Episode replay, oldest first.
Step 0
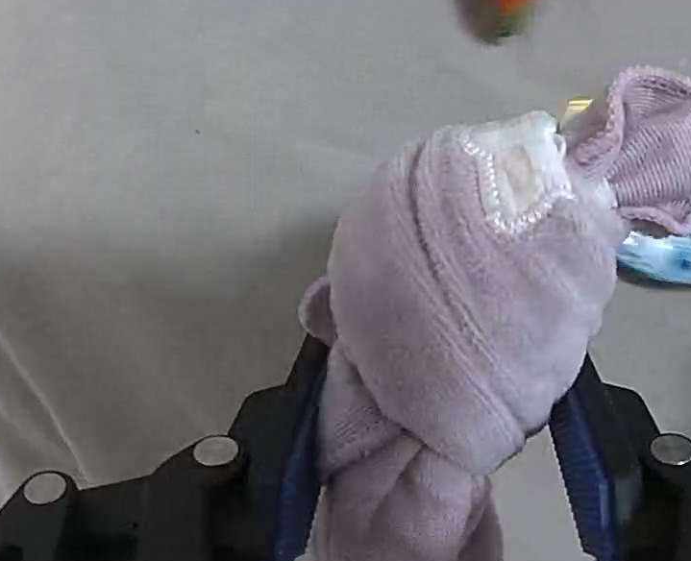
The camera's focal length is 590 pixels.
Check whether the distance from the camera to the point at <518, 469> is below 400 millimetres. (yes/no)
Yes.

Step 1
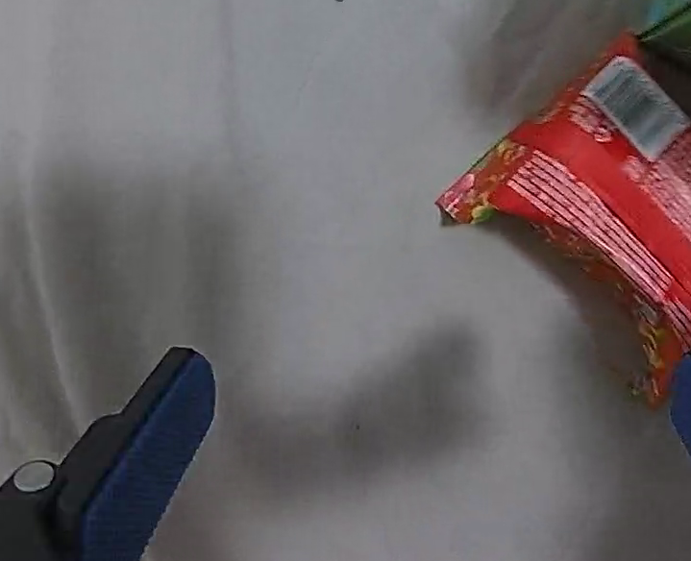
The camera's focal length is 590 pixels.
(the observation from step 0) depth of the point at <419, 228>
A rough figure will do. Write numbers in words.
Ninety-three millimetres.

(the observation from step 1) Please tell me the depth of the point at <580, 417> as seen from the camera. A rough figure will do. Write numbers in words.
One hundred seventy-five millimetres.

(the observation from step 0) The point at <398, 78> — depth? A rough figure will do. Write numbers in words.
One hundred seventy-eight millimetres.

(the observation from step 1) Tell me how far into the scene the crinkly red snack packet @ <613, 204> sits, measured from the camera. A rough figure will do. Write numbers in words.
One hundred forty-four millimetres.

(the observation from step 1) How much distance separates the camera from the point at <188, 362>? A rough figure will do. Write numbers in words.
One hundred eight millimetres.

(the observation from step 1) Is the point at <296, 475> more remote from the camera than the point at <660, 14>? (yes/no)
Yes.

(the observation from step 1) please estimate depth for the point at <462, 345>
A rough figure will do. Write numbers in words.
One hundred seventy-six millimetres.

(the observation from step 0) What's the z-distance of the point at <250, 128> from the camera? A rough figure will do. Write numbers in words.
One hundred eighty-three millimetres.

